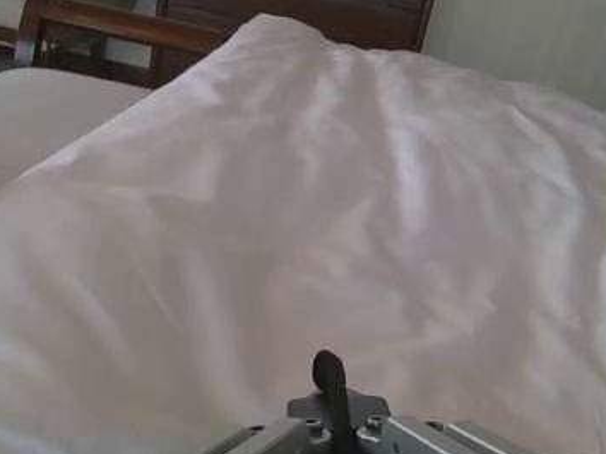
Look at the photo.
more distant of pixel <16, 17> / pixel <451, 331> - Pixel <16, 17>
camera range to pixel <23, 321> - 236mm
Distance (pixel <310, 156>, pixel <451, 331>) - 252mm
deeper of pixel <238, 364> and pixel <504, 196> - Pixel <504, 196>
camera range to pixel <445, 41> - 3384mm
